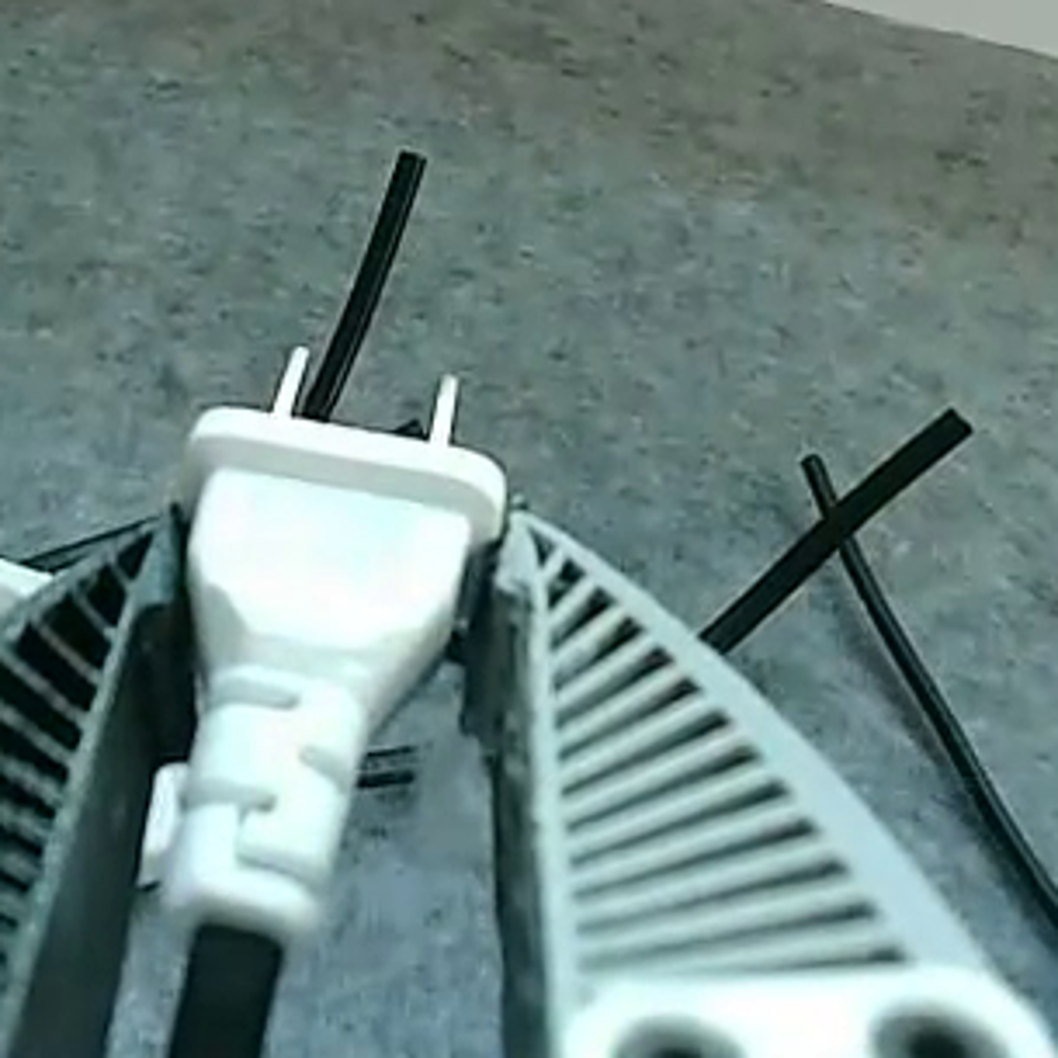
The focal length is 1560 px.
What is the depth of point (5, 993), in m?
0.084
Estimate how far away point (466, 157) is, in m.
0.369
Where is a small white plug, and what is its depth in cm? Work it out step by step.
Pixel: (331, 532)
Edge pixels: (262, 930), (354, 432)
Size in pixels = sqrt((354 - 262)**2 + (930 - 432)**2) = 506 px
True size ~ 3.9 cm
Distance from the camera = focal length * true size / size in pixels = 1560 * 3.9 / 506 = 12.0 cm
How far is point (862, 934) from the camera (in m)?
0.082
